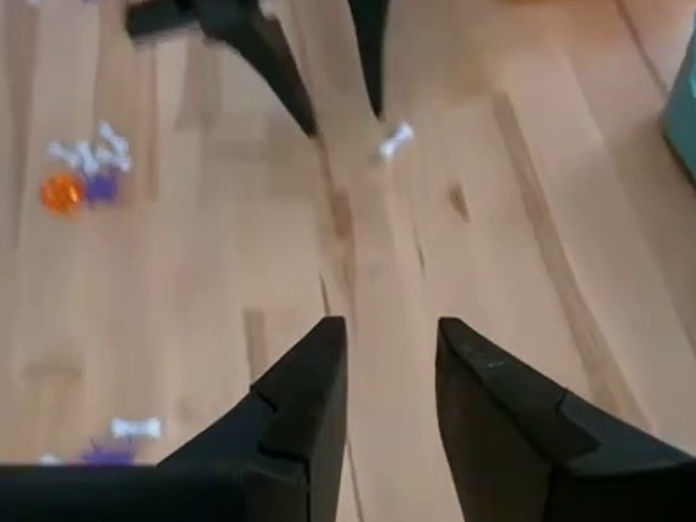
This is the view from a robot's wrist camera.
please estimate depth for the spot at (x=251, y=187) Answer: About 0.334 m.
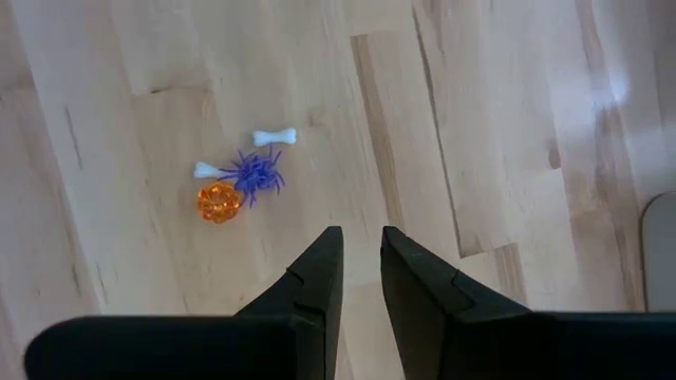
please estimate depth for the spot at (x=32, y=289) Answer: About 0.187 m.
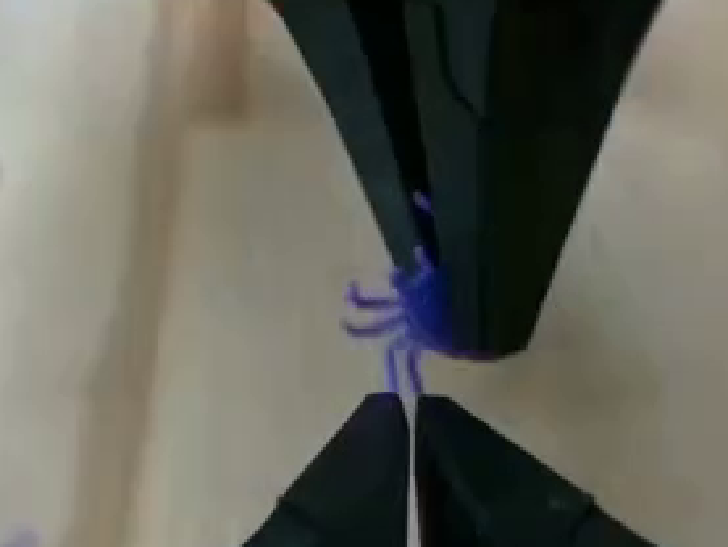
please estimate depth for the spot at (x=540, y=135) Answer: About 0.113 m.
